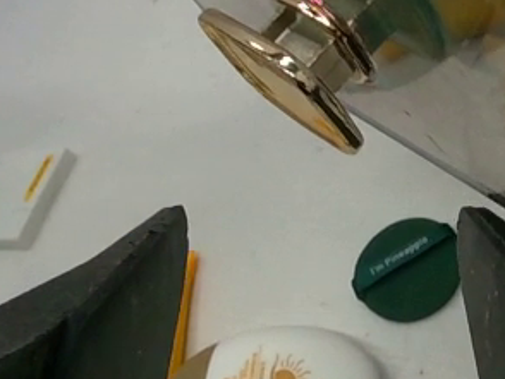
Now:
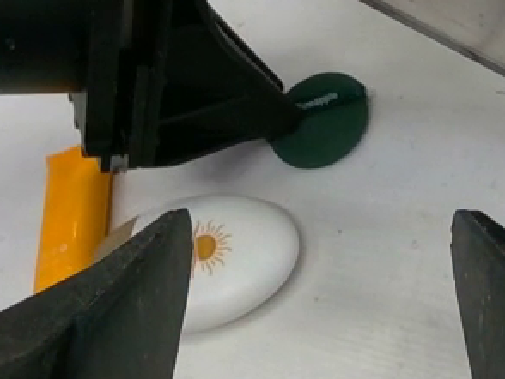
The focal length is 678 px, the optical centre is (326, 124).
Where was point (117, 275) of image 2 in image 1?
on the gripper
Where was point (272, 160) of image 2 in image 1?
[351, 291]
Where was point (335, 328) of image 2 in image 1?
out of view
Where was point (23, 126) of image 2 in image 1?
[105, 240]
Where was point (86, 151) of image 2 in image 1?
hidden
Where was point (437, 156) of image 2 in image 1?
out of view
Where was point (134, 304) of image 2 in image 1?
on the gripper
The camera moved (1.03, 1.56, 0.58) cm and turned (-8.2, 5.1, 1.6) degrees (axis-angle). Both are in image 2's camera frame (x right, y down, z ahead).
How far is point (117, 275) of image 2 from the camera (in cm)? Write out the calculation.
Match in image 1: it moves with the camera, so can't triangulate
Depth by eye ≈ 10.4 cm
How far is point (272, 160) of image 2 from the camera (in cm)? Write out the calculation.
Match in image 1: (351, 291)
Lens distortion: small
Corrected for the turn = (351, 291) rotated by (8.2, -5.1, -1.6) degrees = (294, 191)
Shift in y = 191 − 160 = 31 px
Pixels from centre = 191 − 124 = 67 px
Depth = (focal length × move down − pixels from centre × move ahead) ÷ shift = (678 × 1.56 − 67 × 0.58) ÷ 31 = (1057.68 − 38.86) ÷ 31 = 1018.82 ÷ 31 = 32.9 cm
